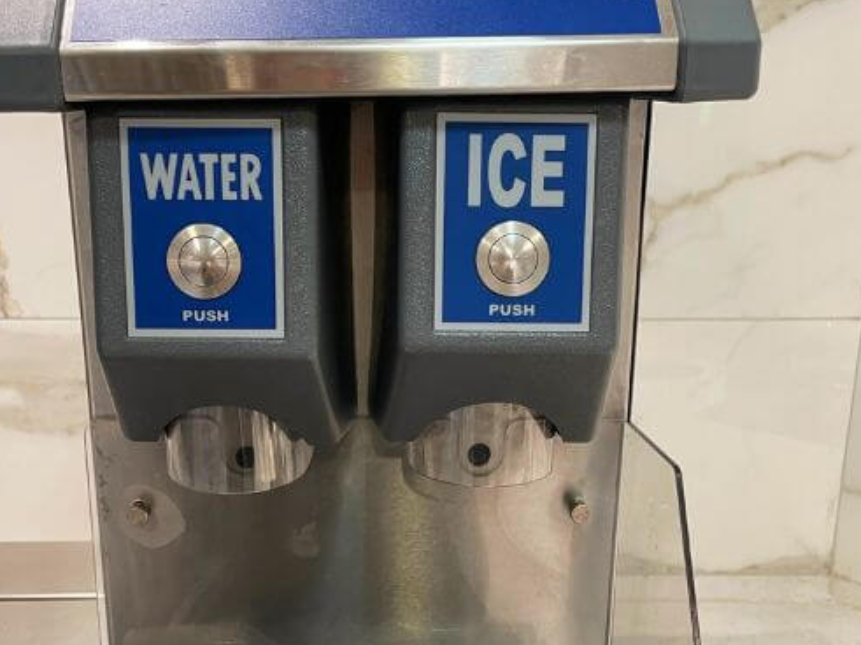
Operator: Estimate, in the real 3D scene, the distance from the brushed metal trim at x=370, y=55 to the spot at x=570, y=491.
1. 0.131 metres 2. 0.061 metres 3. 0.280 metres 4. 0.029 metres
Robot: 3
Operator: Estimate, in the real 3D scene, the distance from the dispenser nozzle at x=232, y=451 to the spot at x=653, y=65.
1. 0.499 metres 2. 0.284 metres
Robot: 2
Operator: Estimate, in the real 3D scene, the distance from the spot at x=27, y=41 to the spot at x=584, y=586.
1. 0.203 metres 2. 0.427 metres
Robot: 2
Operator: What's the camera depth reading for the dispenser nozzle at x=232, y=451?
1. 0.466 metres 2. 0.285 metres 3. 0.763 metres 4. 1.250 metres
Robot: 3
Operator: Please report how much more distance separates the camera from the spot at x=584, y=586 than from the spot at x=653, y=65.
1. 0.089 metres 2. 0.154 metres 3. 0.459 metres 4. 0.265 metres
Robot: 2
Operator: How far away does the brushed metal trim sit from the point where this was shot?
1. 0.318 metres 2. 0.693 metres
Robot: 2
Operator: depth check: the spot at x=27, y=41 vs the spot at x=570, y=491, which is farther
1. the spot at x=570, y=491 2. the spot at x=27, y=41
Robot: 1
